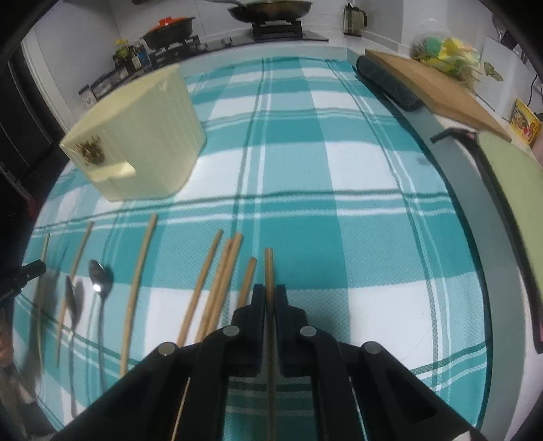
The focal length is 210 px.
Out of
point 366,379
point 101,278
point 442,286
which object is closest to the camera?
point 366,379

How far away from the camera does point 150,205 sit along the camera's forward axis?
0.737 feet

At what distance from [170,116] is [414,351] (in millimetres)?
321

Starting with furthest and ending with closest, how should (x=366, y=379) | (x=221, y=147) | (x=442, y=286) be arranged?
(x=221, y=147)
(x=442, y=286)
(x=366, y=379)

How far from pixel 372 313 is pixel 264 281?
0.300ft

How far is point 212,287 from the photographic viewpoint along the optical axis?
0.17 metres

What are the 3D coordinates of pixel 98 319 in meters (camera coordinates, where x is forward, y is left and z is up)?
(0.160, 0.189, -0.094)

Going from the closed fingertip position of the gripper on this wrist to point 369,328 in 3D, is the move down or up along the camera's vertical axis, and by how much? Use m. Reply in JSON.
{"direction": "down", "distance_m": 0.035}

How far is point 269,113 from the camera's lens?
28.5cm

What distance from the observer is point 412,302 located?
13.7 cm

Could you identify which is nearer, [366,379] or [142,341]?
[366,379]

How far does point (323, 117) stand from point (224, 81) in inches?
11.90

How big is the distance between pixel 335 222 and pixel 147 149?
19.4 centimetres

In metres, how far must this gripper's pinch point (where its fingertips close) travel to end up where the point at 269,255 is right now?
0.05

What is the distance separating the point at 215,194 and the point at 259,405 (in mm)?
205

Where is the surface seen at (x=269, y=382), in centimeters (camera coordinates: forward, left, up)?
(12.7, -0.1, -10.9)

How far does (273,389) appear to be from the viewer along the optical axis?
4.85 inches

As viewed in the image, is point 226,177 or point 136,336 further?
point 226,177

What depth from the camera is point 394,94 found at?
23.9 cm

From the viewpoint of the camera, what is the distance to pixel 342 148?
0.747 ft

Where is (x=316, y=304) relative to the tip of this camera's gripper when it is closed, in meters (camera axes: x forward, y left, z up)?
(0.022, -0.036, -0.017)

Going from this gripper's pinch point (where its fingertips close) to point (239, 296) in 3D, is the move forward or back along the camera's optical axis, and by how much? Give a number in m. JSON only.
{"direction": "forward", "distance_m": 0.033}

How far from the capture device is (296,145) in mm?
238

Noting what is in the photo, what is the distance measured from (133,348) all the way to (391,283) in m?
0.24

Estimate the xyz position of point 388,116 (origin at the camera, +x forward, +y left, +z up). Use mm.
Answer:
(267, -203, 199)

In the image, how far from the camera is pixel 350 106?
11.02 inches
